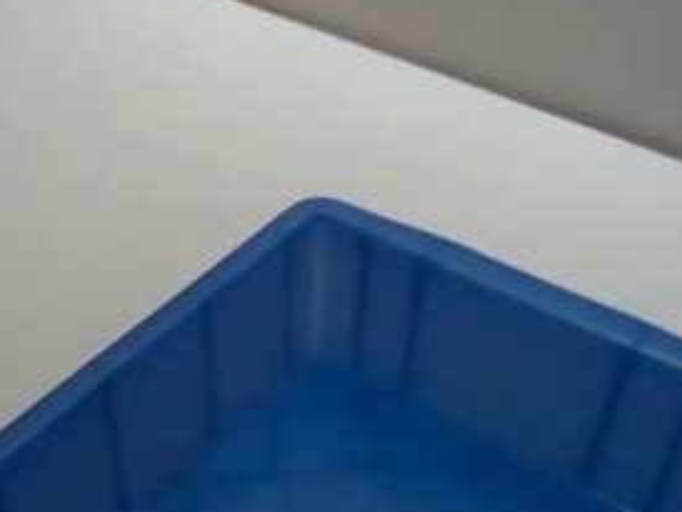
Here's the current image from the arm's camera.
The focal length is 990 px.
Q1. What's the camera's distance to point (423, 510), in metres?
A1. Around 0.335 m.

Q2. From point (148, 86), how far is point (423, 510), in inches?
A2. Around 12.9 in.

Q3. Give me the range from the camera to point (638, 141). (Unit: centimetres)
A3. Around 54.7 cm.

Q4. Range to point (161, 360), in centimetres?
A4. Around 30.5 cm.

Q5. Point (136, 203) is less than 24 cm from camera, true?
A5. No.

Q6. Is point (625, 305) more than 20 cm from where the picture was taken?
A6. Yes.

